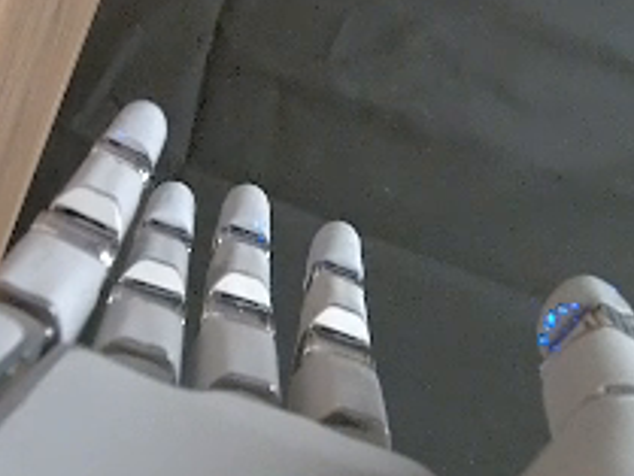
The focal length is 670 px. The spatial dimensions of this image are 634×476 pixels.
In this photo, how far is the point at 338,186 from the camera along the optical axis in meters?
0.58

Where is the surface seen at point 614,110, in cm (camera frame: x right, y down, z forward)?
(25.2, -10.1, 58.8)

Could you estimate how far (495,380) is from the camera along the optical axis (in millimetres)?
632

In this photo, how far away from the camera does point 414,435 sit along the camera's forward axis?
2.081 feet

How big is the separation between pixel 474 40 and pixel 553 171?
0.415 ft

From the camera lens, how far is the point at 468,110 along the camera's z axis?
0.57 metres

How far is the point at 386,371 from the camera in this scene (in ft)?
2.03

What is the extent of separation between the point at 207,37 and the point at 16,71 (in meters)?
0.18

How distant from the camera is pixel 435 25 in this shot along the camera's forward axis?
1.825ft

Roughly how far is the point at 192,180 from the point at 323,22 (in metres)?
0.16

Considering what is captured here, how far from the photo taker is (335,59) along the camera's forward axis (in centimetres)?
55.3

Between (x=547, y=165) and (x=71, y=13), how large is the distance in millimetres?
401

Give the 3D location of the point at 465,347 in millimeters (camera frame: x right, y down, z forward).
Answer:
(134, 92, 621)

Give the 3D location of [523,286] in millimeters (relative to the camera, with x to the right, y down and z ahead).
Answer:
(184, 40, 615)

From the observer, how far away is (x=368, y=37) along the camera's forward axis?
552 mm

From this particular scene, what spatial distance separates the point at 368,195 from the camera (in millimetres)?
581
